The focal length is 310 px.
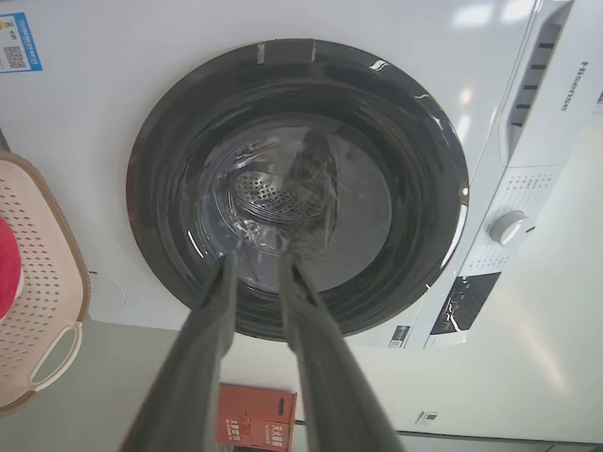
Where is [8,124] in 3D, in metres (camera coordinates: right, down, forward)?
(-0.451, -0.157, 0.401)

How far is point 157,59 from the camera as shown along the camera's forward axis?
36.0 cm

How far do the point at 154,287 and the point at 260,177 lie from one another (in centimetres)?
32.6

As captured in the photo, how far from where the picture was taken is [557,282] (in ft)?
2.47

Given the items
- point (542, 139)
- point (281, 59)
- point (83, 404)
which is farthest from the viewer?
point (83, 404)

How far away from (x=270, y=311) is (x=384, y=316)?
0.20 metres

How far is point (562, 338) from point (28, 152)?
1256 mm

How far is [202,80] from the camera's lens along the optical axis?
35.6 cm

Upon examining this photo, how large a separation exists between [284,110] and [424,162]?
188mm

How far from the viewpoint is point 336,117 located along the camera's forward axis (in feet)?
1.27

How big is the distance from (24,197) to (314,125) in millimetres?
412

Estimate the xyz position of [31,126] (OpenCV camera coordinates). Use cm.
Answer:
(-41.0, -15.2, 40.4)

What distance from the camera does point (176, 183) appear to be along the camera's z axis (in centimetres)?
44.0

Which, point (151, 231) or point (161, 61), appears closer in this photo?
point (161, 61)

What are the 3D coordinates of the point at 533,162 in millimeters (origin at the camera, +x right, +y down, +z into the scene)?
(314, -87, 448)

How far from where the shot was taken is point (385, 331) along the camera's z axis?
64.7 centimetres

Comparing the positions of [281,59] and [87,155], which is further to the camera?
[87,155]

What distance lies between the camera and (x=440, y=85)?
38.2 centimetres

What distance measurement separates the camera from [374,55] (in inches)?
13.98

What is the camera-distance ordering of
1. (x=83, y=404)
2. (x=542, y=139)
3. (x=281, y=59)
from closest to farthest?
(x=281, y=59), (x=542, y=139), (x=83, y=404)

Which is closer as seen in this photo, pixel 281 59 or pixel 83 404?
pixel 281 59

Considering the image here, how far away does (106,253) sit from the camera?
1.785ft

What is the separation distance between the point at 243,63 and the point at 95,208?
1.184 ft
